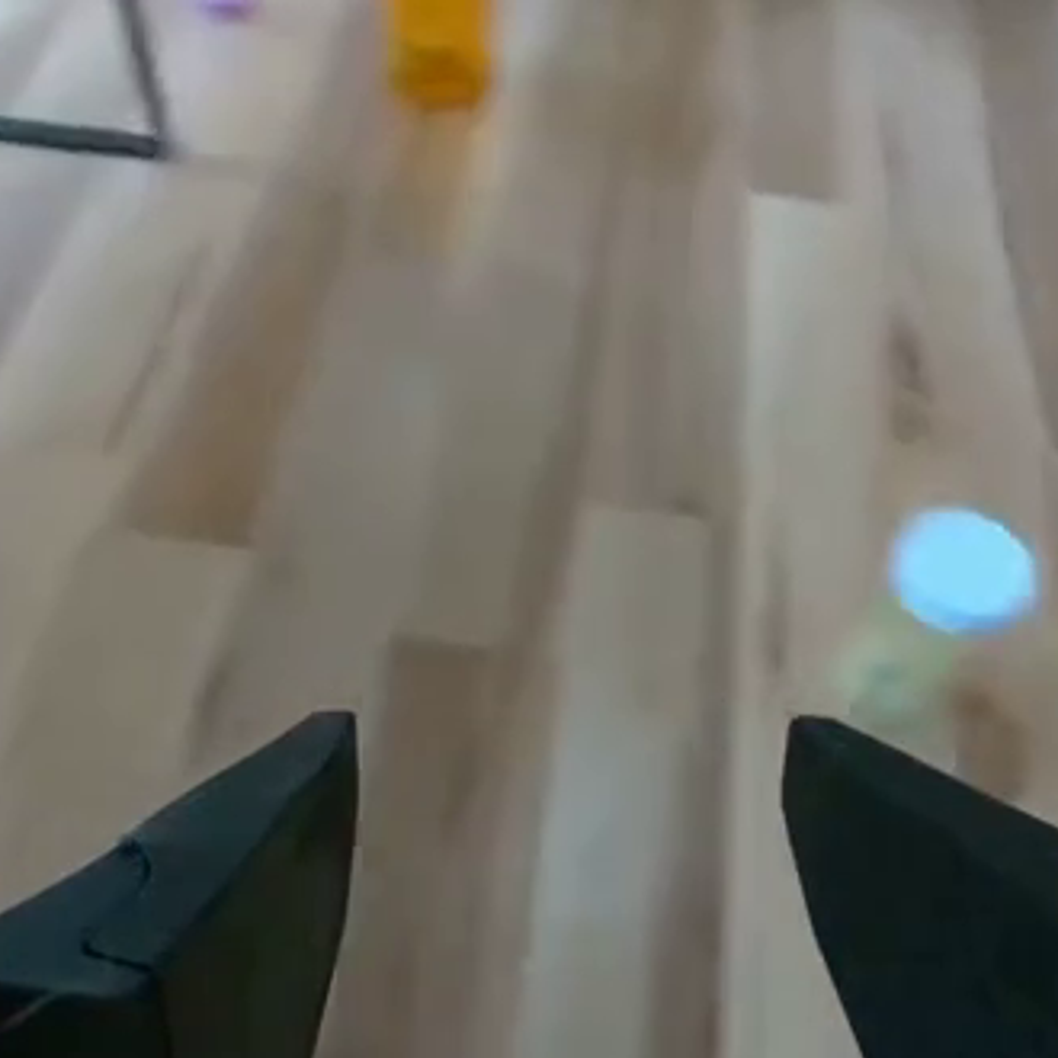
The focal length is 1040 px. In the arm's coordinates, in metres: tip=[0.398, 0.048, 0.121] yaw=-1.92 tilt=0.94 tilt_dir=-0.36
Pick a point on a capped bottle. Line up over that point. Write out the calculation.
Capped bottle: pixel (963, 572)
Going straight down, the gripper lands at: (533, 1027)
Offset right in the image ~ 0.085 m
Offset up in the image ~ 0.076 m
Image right, in the arm's axes = (cos(yaw), sin(yaw)) = (cos(-1.92), sin(-1.92)) = (-0.342, -0.940)
Image up, in the arm's axes = (-sin(yaw), cos(yaw)) = (0.940, -0.342)
Move = offset right * image right + offset up * image up = 0.085 * (-0.342, -0.940) + 0.076 * (0.940, -0.342) = (0.042, -0.106) m
Goal = tip + move = (0.398, 0.048) + (0.042, -0.106) = (0.440, -0.058) m
Length of the move = sqrt(0.042**2 + (-0.106)**2) = 0.114 m
Already lined up (within 0.02 m)? 0.114 >= 0.02, so no
